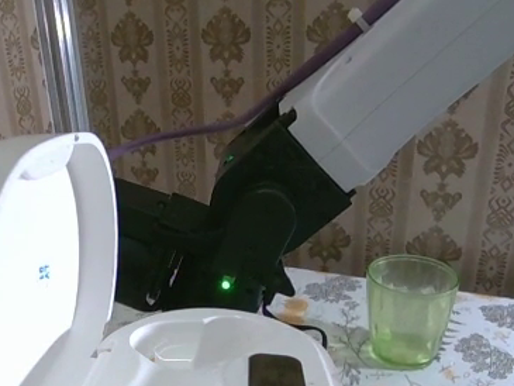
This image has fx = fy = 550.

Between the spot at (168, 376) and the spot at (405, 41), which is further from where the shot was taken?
the spot at (405, 41)
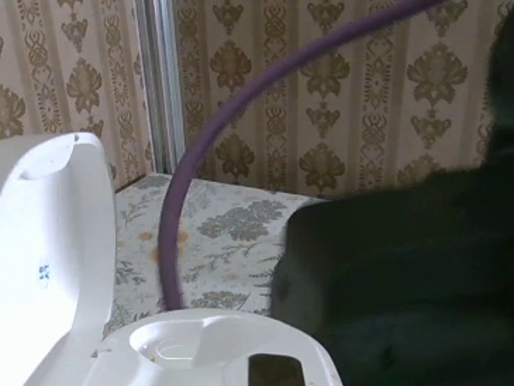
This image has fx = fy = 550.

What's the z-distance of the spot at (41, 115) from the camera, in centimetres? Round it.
68 centimetres
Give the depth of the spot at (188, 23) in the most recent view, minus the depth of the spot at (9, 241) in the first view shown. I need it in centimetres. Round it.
75 centimetres
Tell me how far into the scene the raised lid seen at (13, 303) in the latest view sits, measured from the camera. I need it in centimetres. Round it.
7 centimetres
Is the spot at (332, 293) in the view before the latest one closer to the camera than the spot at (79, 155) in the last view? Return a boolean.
false
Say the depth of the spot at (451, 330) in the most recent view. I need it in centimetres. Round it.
15 centimetres
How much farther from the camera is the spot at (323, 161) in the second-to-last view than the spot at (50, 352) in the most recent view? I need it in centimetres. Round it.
20 centimetres
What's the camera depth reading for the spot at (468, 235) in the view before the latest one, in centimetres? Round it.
71 centimetres
